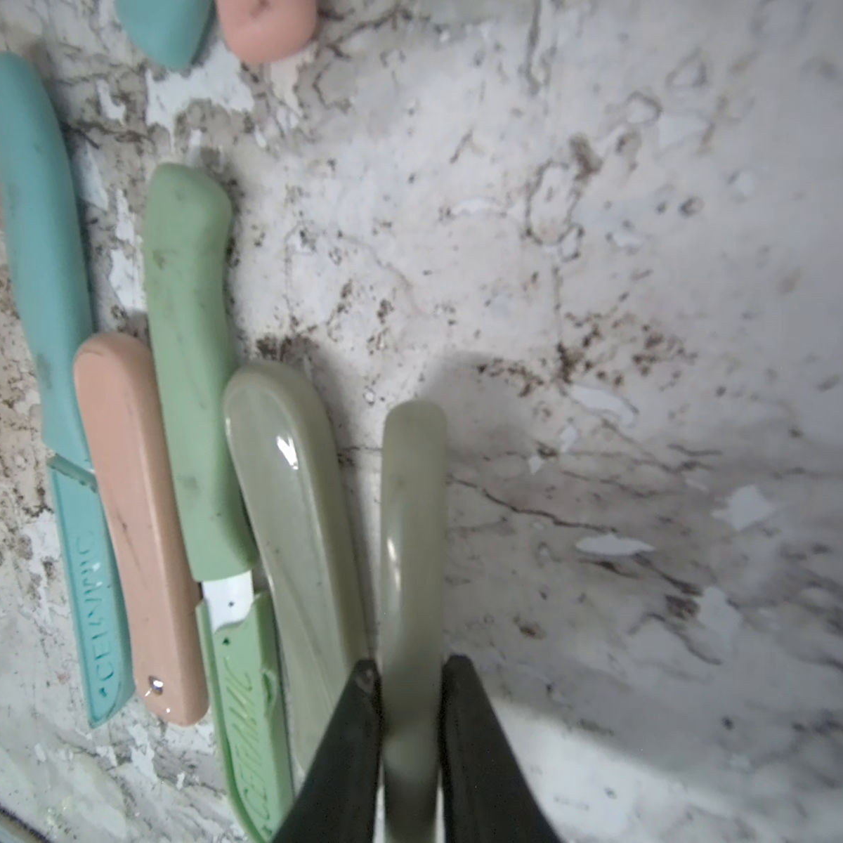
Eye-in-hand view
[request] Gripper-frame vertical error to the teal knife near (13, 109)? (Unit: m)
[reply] up by 0.10
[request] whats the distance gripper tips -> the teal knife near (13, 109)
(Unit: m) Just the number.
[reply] 0.14
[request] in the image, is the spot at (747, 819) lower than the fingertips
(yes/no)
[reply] yes
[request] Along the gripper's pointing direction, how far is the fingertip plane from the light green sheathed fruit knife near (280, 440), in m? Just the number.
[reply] 0.02
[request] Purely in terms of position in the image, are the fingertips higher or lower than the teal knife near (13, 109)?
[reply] lower
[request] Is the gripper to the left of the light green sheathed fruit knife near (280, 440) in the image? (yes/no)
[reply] no
